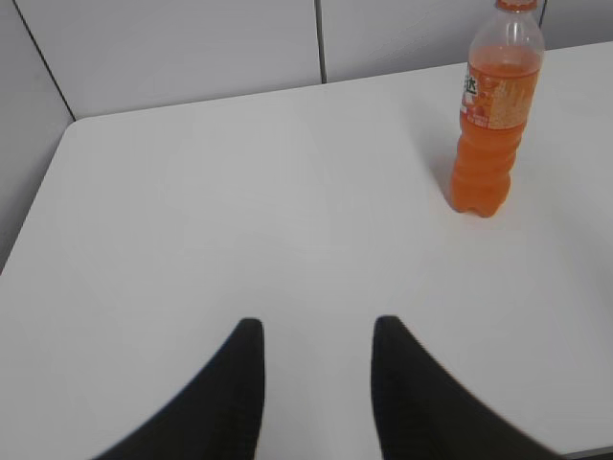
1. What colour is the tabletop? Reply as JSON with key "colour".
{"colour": "white"}
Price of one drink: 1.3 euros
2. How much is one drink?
1.3 euros
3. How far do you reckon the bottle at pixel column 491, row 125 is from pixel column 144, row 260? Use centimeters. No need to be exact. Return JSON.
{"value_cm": 38}
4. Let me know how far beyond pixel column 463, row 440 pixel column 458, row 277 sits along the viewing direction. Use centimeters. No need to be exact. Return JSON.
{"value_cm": 38}
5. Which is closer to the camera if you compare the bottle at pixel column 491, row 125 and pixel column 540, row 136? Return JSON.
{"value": "bottle at pixel column 491, row 125"}
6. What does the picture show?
A plastic bottle of orange drink stands on a white table, with two dark gripper fingers in the foreground.
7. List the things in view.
bottle, table, gripper fingers
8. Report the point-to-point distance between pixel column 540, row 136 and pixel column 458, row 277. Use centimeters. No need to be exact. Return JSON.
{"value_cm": 26}
